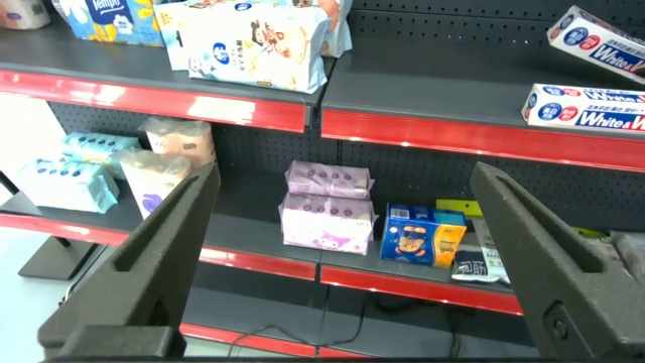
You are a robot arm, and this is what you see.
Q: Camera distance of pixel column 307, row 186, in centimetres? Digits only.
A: 78.7
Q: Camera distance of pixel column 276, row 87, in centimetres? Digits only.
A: 49.6
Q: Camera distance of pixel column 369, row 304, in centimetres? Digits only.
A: 105.4
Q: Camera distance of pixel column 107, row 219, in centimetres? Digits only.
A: 79.9
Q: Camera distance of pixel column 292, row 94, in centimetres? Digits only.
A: 49.0
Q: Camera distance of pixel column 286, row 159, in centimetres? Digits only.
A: 93.1
